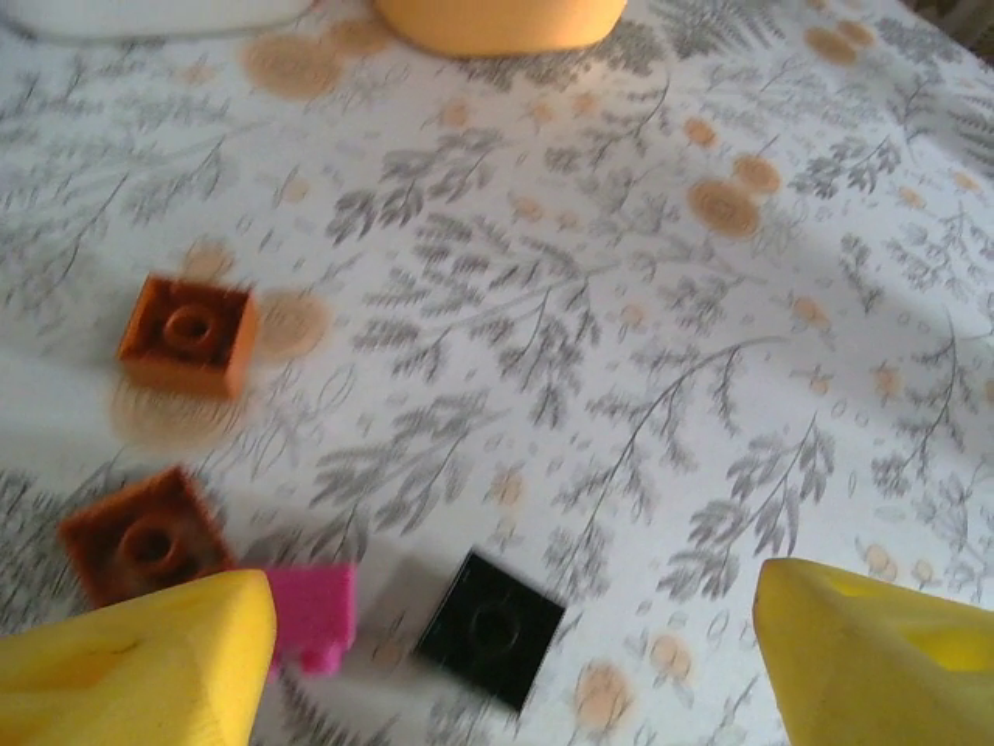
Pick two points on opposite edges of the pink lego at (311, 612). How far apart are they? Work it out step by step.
Real size ~ 2.5 cm
Endpoints: (309, 568), (316, 673)
Size in the image = sqrt((316 - 309)**2 + (673 - 568)**2) = 105 px
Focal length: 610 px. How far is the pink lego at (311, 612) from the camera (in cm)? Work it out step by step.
Distance from the camera = focal length * real size / size in the image = 610 * 2.5 / 105 = 14.5 cm
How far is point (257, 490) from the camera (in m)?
0.187
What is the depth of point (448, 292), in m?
0.240
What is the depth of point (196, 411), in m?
0.194
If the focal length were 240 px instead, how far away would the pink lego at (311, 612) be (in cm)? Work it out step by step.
Distance from the camera = focal length * real size / size in the image = 240 * 2.5 / 105 = 5.7 cm
